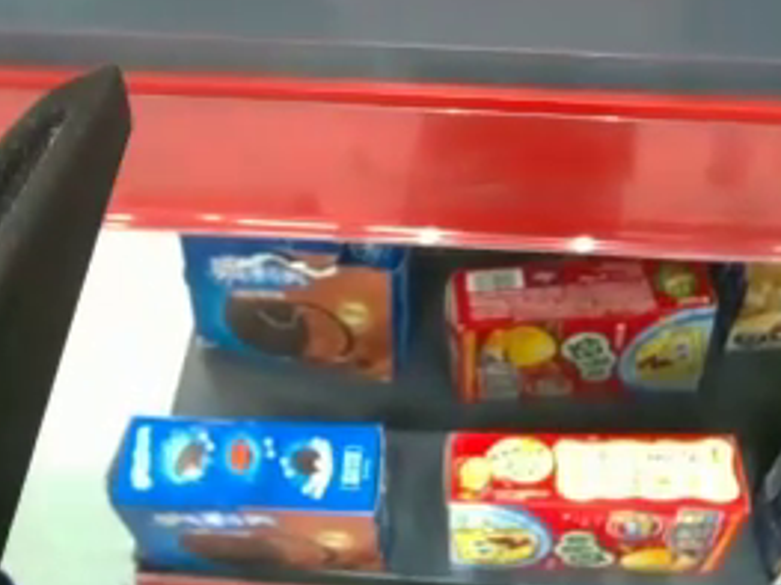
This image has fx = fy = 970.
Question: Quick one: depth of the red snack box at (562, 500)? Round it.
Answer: 48cm

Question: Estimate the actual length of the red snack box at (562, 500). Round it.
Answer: 15cm

